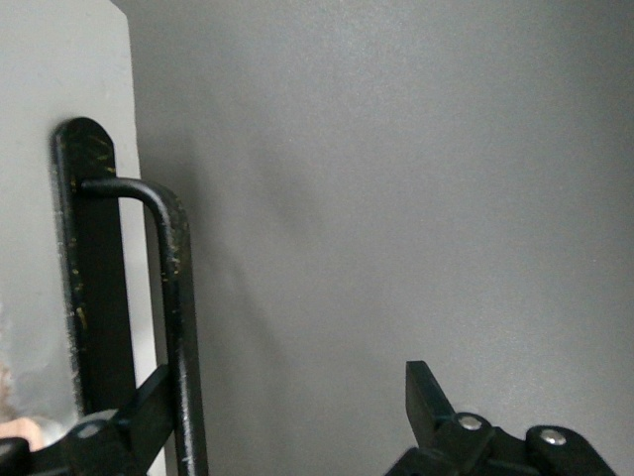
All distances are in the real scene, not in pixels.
(1) Tell me the distance between point (x=545, y=89) and point (x=483, y=304).
Solution: 15.5 cm
(2) Point (x=483, y=304) is how far from the camera?
Solution: 27.9 cm
(3) the depth at point (x=537, y=438)?
Solution: 9.6 cm
(4) How far is point (x=613, y=192) from me, looking through this camera?
Solution: 26.5 cm
(5) How much distance separates the camera from point (x=79, y=297)?
Solution: 13.5 cm
(6) At what distance from the camera does point (x=470, y=85) appear?
Solution: 26.4 cm
(7) Let me know the depth of point (x=575, y=286).
Solution: 27.3 cm
(8) Say the depth of point (x=545, y=89).
Solution: 26.1 cm
